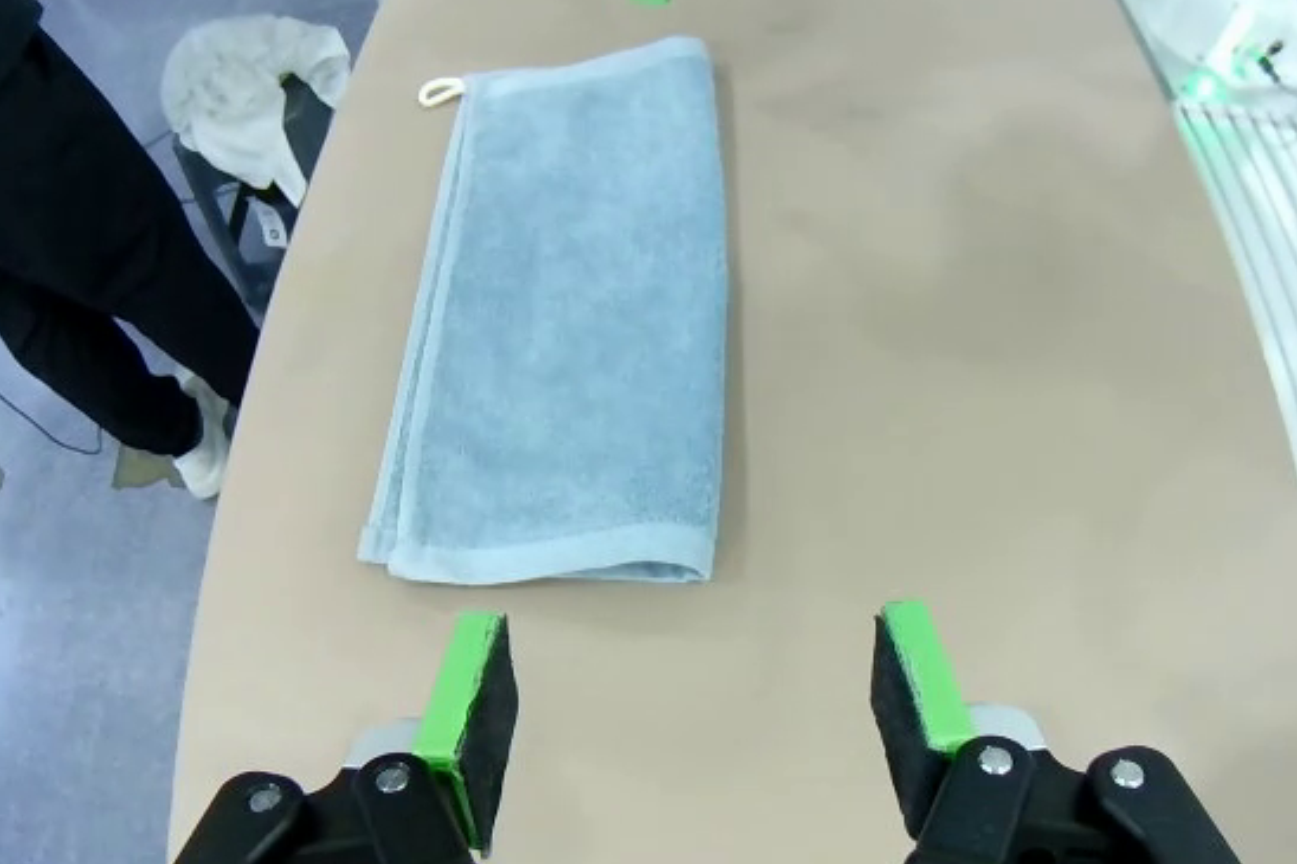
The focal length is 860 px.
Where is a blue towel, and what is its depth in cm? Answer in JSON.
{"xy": [557, 422], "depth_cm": 42.9}
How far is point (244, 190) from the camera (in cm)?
131.0
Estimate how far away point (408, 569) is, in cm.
39.7
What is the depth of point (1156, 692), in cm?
35.4
